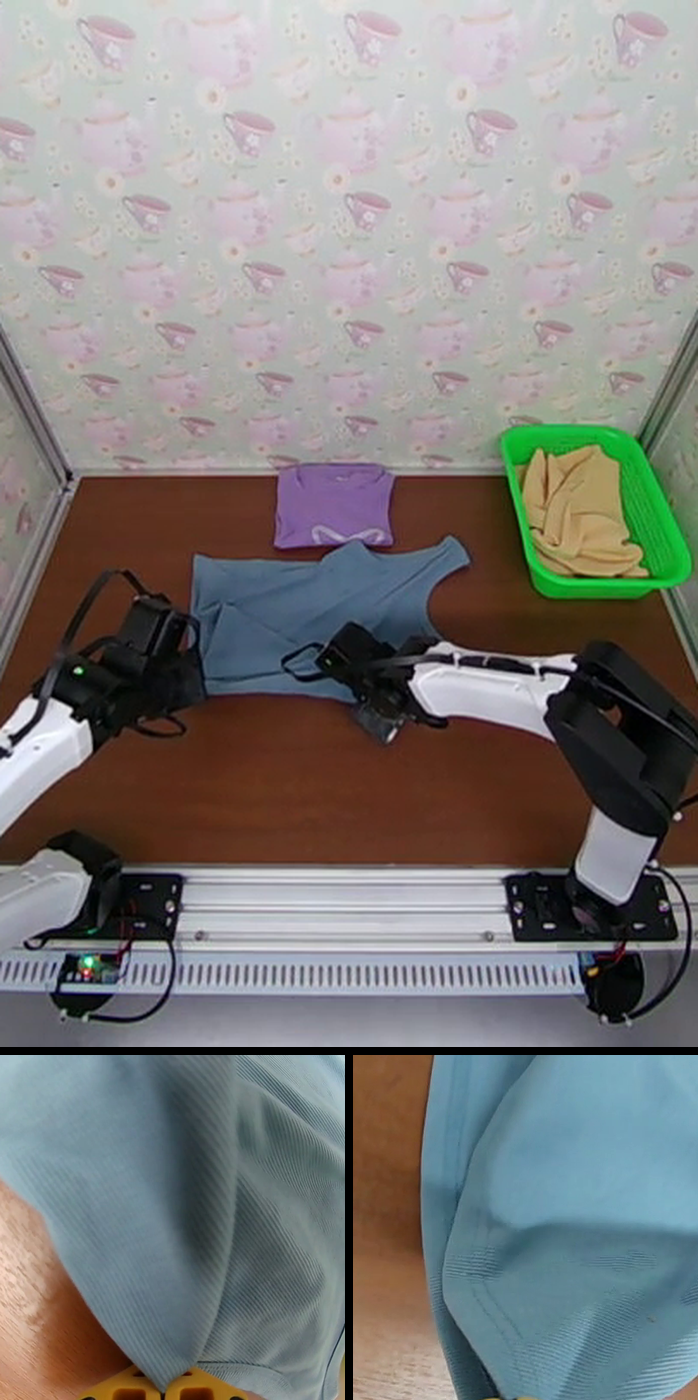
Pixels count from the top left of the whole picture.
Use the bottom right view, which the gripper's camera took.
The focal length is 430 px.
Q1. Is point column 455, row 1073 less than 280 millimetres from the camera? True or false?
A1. True.

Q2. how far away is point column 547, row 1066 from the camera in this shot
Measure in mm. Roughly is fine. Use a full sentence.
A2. Point column 547, row 1066 lies at roughly 178 millimetres from the camera.

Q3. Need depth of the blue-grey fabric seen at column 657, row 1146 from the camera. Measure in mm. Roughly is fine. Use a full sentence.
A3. The depth at the blue-grey fabric seen at column 657, row 1146 is 195 millimetres.

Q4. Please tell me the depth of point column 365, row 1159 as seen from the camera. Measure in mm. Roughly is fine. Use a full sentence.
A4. Point column 365, row 1159 has a depth from the camera of 176 millimetres.

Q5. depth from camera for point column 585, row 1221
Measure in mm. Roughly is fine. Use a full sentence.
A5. Seen from the camera, point column 585, row 1221 lies at a depth of 190 millimetres.

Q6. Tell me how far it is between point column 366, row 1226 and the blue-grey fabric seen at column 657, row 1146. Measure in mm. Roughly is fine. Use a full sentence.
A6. The Euclidean distance from point column 366, row 1226 to the blue-grey fabric seen at column 657, row 1146 measures 139 millimetres.

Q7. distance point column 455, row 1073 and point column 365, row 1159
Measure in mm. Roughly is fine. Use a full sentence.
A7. The Euclidean distance from point column 455, row 1073 to point column 365, row 1159 measures 56 millimetres.

